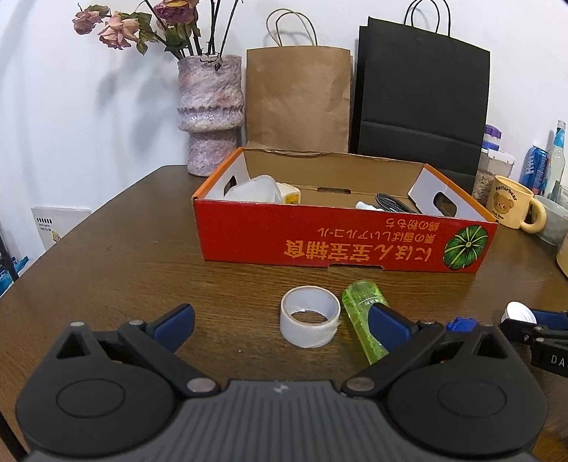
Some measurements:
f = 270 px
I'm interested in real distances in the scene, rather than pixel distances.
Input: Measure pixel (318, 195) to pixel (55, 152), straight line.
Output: 878 millimetres.
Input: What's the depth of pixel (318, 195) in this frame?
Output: 448 millimetres.
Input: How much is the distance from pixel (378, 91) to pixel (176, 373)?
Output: 482 millimetres.
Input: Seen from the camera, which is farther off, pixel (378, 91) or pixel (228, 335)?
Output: Pixel (378, 91).
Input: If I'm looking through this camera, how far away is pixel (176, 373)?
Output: 62 millimetres.
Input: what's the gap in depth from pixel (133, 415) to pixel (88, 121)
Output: 550 millimetres.
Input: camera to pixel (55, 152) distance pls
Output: 647 millimetres.
